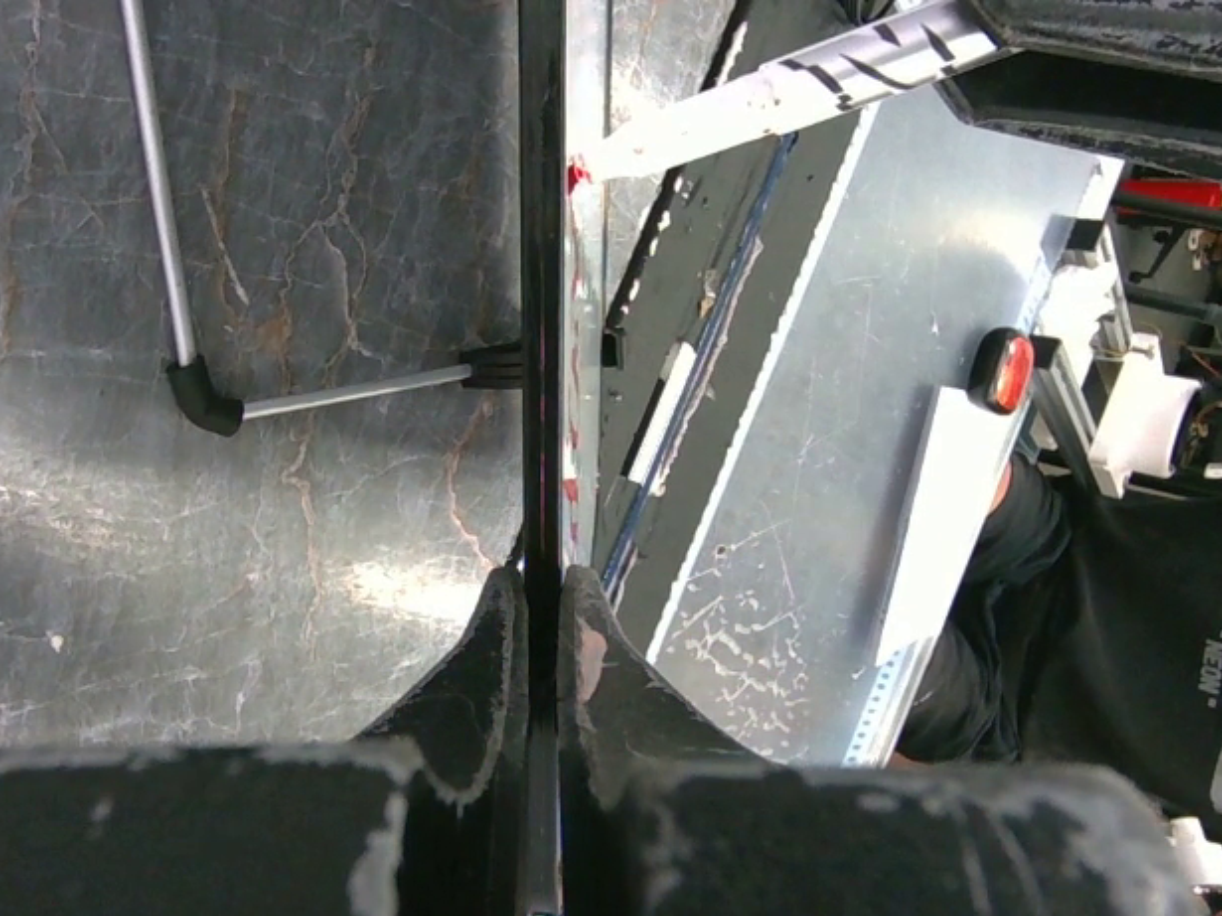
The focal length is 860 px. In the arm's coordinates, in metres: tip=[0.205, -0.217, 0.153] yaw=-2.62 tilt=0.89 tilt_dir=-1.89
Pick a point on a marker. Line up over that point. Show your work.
Marker: at (920, 44)
Where the gripper would land: (208, 422)
Error right in the picture ≈ 0.032 m
Error up in the picture ≈ 0.084 m
Picture right, in the arm's axes = (cos(yaw), sin(yaw)) = (cos(-2.62), sin(-2.62)) = (-0.867, -0.498)
Picture up, in the arm's axes = (-sin(yaw), cos(yaw)) = (0.498, -0.867)
Move = error right × picture right + error up × picture up = 0.032 × (-0.867, -0.498) + 0.084 × (0.498, -0.867) = (0.014, -0.089) m
Goal = tip + move = (0.205, -0.217) + (0.014, -0.089) = (0.219, -0.306) m
Length of the move = √(0.014² + (-0.089)²) = 0.090 m
Lined up to begin with (within 0.02 m)? 0.090 ≥ 0.02, so no
